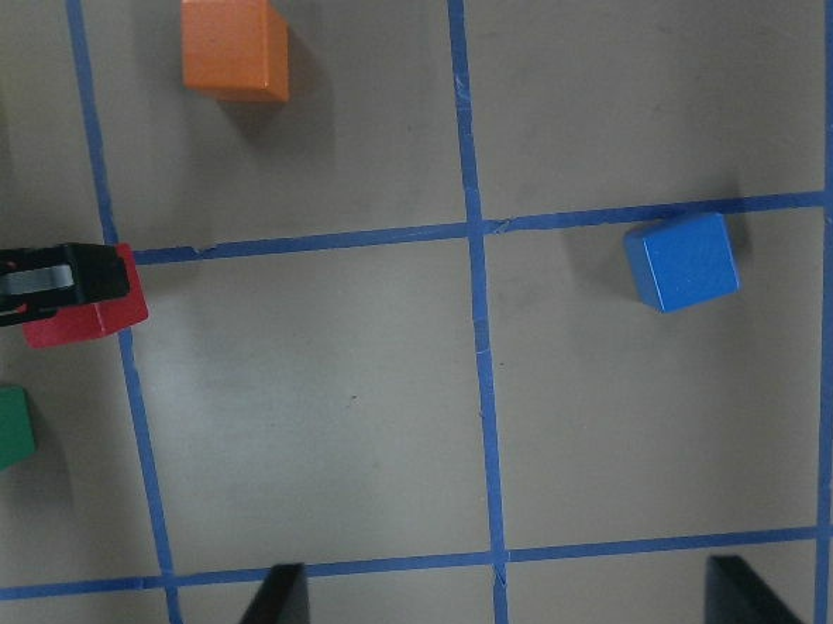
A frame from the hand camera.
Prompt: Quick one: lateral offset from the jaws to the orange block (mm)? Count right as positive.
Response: -138

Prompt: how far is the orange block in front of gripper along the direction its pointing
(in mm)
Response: 228

